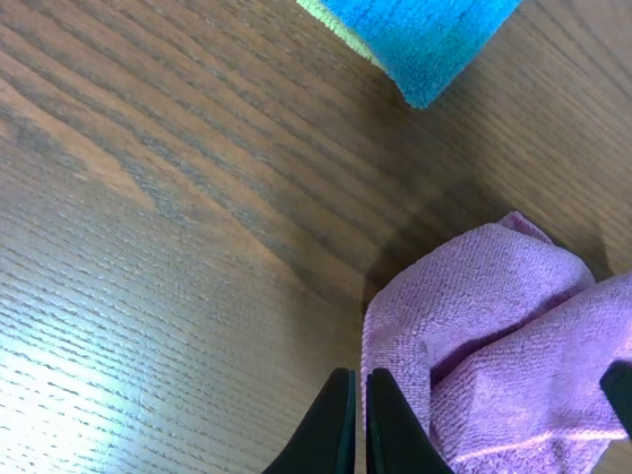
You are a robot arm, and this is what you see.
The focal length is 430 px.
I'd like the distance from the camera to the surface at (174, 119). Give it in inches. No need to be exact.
The depth is 8 in.

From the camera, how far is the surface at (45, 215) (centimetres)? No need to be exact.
The camera is 18 cm from the surface at (45, 215).

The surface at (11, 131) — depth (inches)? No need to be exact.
About 7 in from the camera.

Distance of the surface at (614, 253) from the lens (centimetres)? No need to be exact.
Somewhere near 24 cm.

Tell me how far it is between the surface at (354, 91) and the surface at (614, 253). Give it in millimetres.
Looks like 183 mm.

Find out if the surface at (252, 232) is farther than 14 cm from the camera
Yes.

